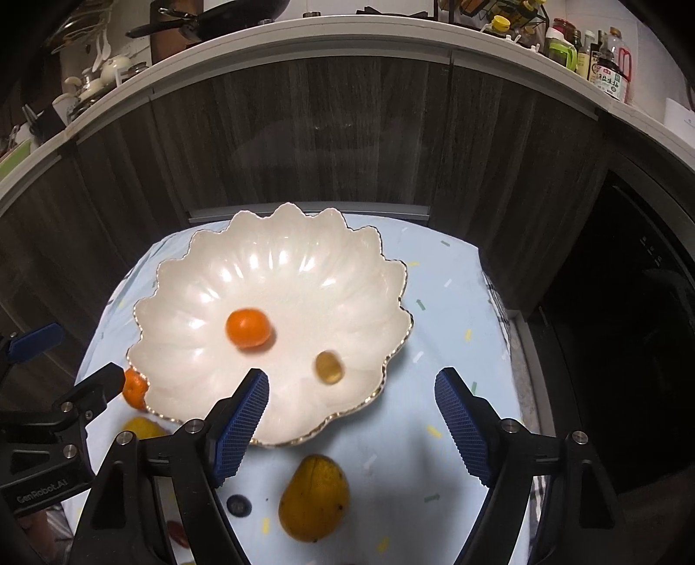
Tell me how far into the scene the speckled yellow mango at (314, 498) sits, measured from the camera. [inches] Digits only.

6.0

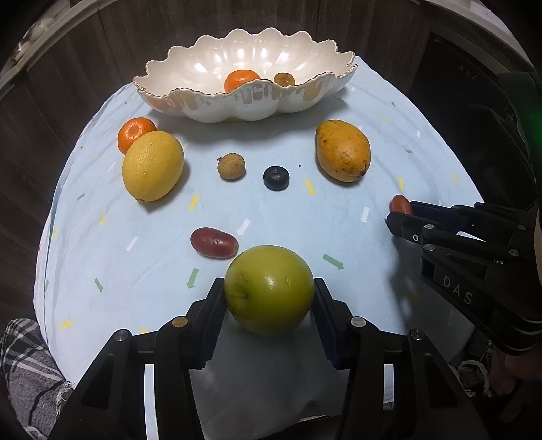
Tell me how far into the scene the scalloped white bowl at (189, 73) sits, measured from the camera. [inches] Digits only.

9.7

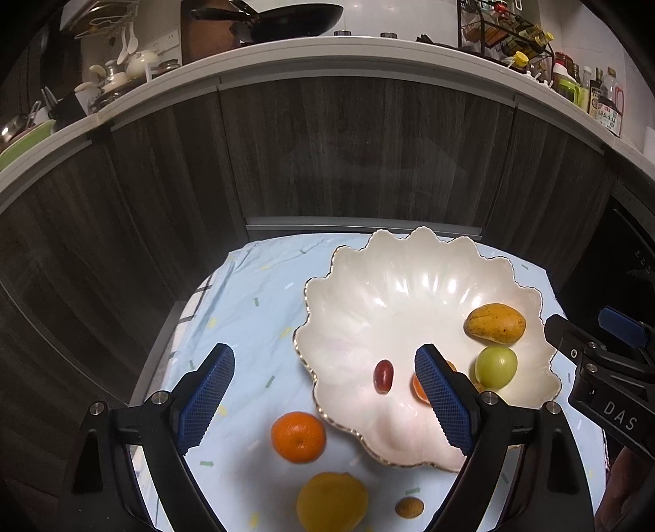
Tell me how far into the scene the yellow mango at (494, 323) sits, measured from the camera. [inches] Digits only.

9.2

